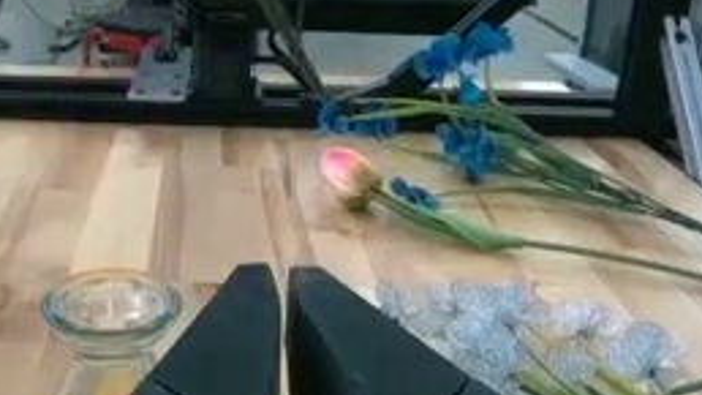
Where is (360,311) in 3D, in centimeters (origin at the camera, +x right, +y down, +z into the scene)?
(0.1, 1.2, 9.2)

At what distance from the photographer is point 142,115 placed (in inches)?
28.62

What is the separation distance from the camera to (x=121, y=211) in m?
0.558

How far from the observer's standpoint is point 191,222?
21.70 inches

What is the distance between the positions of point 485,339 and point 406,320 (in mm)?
67

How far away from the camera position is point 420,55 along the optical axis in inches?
29.48

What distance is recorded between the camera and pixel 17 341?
40.4 centimetres

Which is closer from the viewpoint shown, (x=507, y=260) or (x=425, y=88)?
(x=507, y=260)

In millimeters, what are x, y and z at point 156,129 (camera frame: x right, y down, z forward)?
(-162, -57, 716)

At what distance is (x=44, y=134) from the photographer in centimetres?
67.8

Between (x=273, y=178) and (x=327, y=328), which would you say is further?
(x=273, y=178)

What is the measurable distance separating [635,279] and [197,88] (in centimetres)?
38.2

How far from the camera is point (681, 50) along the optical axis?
2.487 feet

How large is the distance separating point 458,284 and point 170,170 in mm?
236

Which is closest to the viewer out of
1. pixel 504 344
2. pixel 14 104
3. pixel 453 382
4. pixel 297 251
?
pixel 453 382

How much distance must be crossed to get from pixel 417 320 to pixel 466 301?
0.034 metres

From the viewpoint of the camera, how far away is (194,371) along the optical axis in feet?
0.249
